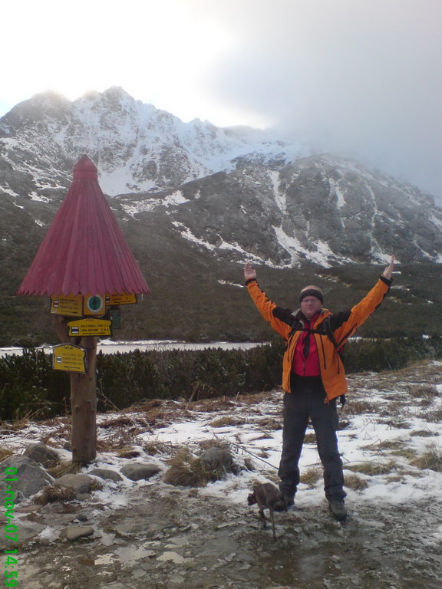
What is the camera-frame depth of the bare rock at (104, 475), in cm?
362.5
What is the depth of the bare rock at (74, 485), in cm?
337.7
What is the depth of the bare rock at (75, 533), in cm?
273.2
